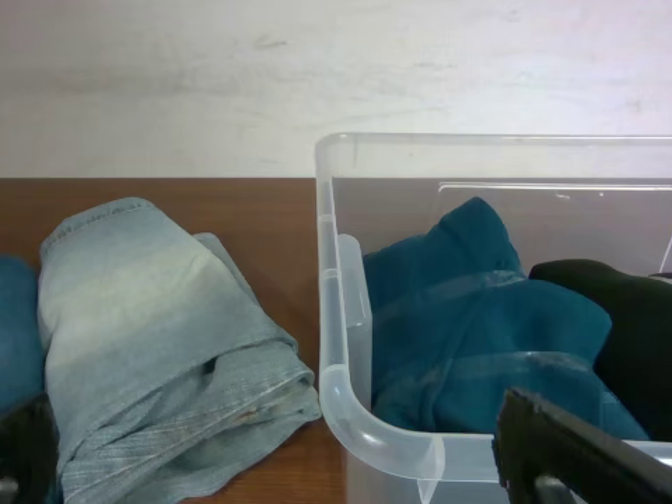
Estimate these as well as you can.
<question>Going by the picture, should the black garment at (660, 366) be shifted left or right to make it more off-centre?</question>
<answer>Right</answer>
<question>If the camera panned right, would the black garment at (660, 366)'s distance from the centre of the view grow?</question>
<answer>No</answer>
